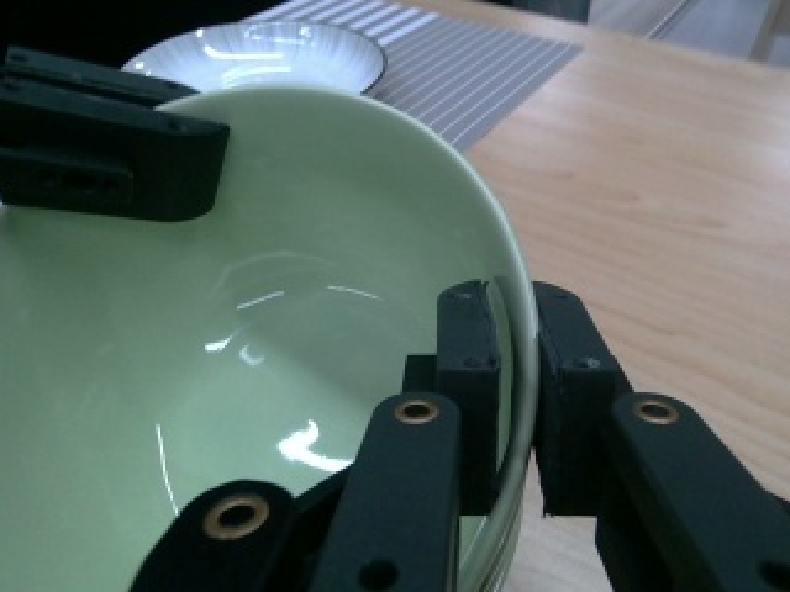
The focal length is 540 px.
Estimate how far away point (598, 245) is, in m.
0.285
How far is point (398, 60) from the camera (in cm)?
44.7
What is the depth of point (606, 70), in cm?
43.9
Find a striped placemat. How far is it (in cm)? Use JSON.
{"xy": [467, 67], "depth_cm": 43.8}
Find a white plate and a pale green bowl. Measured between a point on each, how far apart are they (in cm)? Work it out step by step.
White plate: at (282, 53), depth ≈ 42.5 cm
Pale green bowl: at (171, 356), depth ≈ 13.8 cm
Offset across the image ≈ 22.1 cm
Depth offset = 42.5 − 13.8 = 28.7 cm
Distance = √(offset across the image² + depth offset²) = √(22.1² + 28.7²) = 36.2 cm
